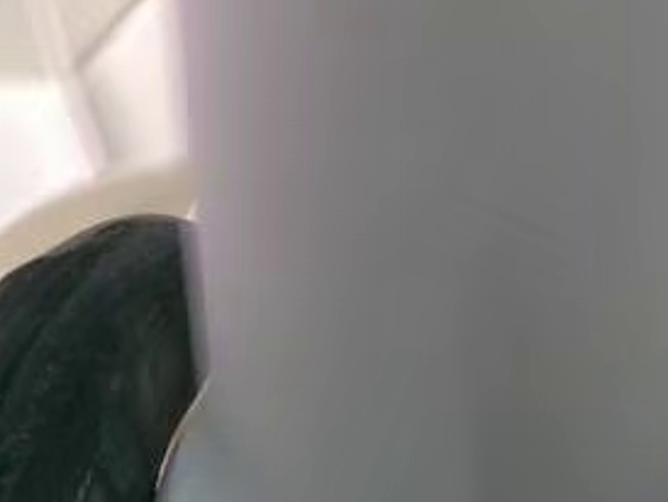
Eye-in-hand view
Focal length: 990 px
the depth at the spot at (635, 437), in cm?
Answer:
About 6.0 centimeters.
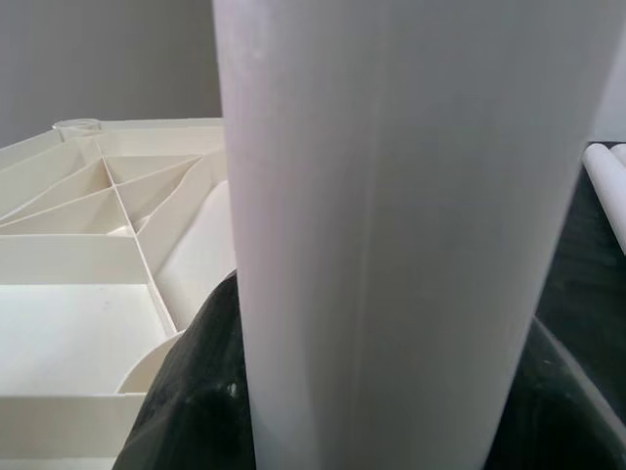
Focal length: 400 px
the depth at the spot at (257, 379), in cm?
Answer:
About 5.8 centimeters.
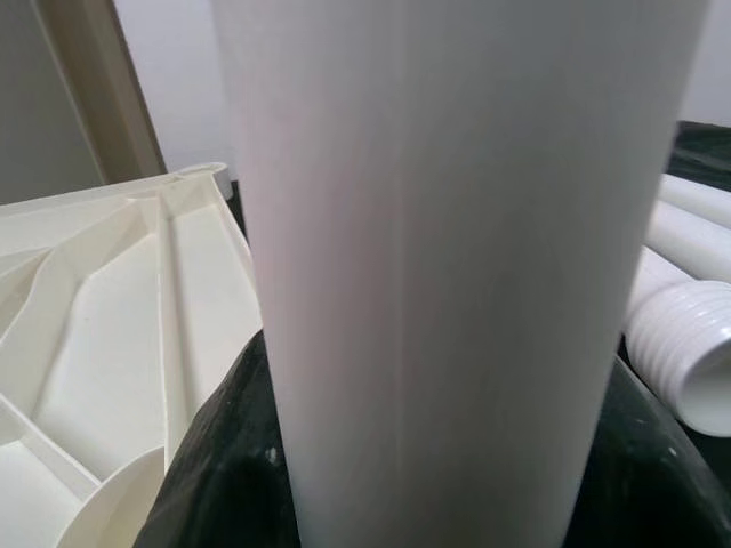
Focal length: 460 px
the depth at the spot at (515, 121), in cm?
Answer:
About 4.3 centimeters.
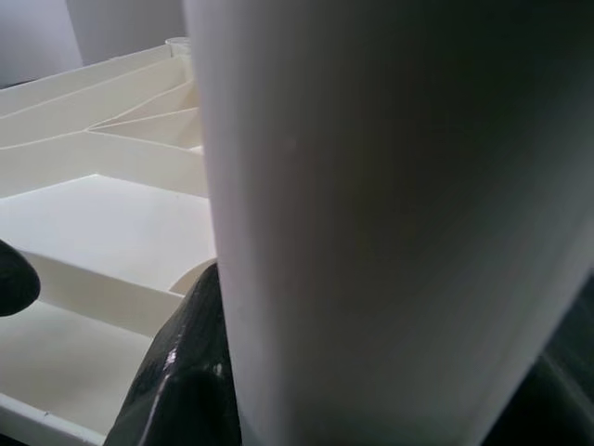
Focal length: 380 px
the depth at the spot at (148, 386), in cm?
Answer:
About 5.7 centimeters.
